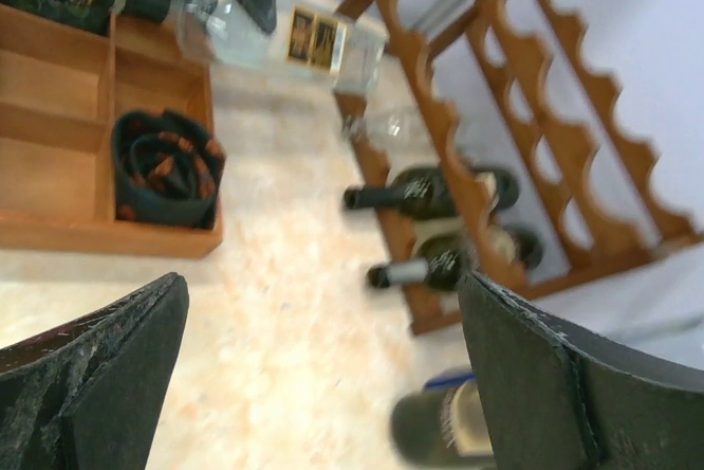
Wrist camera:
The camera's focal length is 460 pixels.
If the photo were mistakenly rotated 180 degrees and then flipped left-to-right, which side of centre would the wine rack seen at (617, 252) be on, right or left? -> Right.
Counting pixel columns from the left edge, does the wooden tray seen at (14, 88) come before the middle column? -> Yes.
